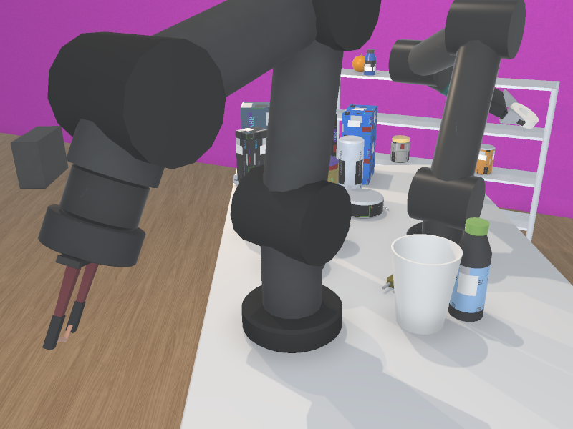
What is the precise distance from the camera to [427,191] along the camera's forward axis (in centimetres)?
89.8

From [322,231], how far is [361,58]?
1.79 meters

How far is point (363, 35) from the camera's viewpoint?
631 mm

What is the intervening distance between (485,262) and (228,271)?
1.304 ft

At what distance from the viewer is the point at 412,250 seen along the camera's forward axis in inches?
30.53

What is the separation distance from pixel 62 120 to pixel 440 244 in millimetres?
506

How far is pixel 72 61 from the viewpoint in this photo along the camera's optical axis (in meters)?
0.46

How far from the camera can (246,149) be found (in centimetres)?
96.0

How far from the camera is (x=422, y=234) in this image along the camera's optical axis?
0.77m

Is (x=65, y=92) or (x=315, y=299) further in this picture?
(x=315, y=299)

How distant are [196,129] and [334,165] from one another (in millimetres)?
595

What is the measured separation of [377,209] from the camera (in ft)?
3.61

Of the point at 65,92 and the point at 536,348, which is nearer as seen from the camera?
the point at 65,92

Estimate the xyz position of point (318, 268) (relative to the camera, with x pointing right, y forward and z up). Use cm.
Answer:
(4.1, 71.3, -6.9)

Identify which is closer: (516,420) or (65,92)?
(65,92)

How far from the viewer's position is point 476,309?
0.77 metres

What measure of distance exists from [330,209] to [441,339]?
23.7cm

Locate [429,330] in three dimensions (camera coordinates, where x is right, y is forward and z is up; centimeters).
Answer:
(19.0, 74.3, -15.5)

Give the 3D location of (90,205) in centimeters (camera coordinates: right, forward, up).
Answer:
(-16.0, 45.6, 0.7)

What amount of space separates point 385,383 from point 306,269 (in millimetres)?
164

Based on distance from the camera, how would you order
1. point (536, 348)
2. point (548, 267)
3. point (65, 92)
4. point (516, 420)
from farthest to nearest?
point (548, 267) → point (536, 348) → point (516, 420) → point (65, 92)

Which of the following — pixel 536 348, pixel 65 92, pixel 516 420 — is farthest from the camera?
pixel 536 348

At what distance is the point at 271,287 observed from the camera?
0.71 meters
